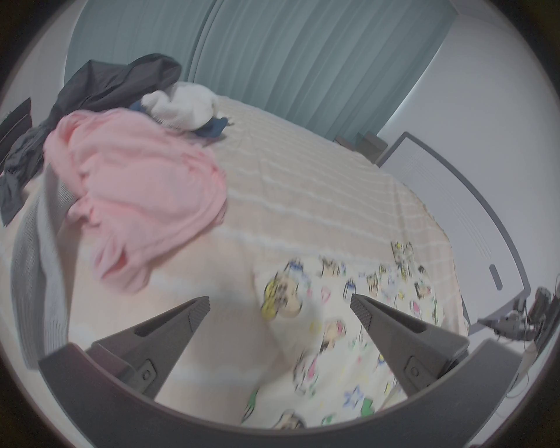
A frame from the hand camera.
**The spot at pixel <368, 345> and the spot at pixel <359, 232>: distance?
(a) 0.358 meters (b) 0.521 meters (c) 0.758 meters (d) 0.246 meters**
d

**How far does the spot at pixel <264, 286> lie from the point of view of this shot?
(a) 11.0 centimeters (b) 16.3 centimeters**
b

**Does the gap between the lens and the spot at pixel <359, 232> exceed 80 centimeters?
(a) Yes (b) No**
b

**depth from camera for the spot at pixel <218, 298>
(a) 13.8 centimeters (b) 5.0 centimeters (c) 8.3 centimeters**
a

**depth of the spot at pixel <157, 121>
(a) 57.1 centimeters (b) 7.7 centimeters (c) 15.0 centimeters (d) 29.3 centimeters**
c

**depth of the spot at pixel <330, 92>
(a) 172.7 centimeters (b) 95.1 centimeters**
b

